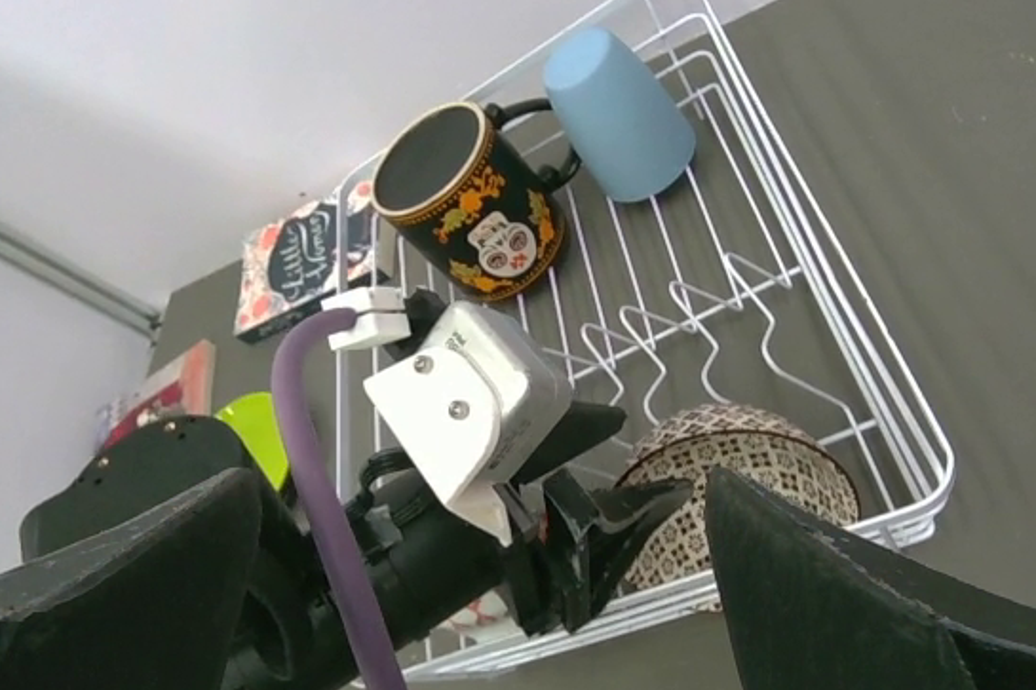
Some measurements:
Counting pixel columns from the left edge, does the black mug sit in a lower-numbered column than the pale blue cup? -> yes
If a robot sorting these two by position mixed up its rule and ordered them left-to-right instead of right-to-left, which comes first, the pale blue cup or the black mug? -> the black mug
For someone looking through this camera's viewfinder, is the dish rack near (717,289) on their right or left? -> right
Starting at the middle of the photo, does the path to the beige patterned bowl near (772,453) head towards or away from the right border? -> towards
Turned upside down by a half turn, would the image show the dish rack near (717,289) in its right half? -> no
